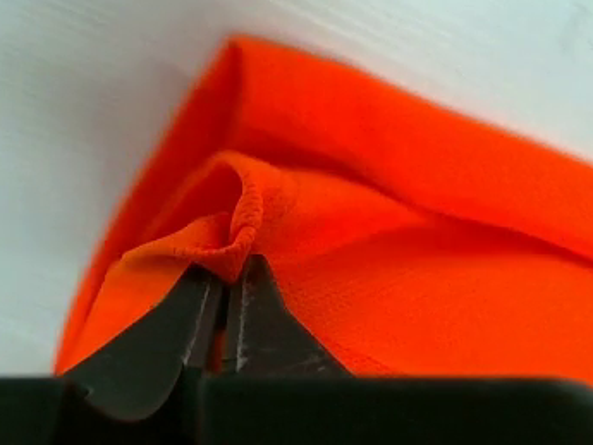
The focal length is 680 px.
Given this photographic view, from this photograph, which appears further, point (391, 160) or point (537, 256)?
point (537, 256)

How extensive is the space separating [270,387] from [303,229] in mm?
160

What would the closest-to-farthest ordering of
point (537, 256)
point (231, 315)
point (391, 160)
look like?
point (231, 315)
point (391, 160)
point (537, 256)

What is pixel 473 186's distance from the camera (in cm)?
20.2

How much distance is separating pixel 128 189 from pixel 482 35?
0.368 ft

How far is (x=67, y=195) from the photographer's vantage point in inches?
8.15

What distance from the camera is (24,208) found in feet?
0.69

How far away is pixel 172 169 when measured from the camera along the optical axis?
0.655 ft

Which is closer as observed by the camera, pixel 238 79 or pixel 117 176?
pixel 238 79

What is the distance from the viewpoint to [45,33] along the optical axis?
0.17 m

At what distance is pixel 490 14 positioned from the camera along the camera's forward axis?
0.580ft

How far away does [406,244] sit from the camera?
210 millimetres

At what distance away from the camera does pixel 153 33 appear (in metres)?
0.17

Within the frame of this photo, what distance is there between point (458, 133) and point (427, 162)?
1.2 centimetres

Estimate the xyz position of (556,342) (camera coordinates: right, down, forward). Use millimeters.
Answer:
(85, 39, 229)

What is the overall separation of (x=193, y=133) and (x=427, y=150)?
6.8cm

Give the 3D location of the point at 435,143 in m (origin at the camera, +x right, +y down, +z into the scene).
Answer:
(0.040, -0.023, 0.196)

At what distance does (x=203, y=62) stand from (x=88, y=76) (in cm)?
3.2

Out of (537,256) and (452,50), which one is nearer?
(452,50)

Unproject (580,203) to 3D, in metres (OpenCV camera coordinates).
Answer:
(0.086, -0.006, 0.210)

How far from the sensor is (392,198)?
203mm

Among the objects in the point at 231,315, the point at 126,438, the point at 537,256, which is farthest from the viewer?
the point at 537,256
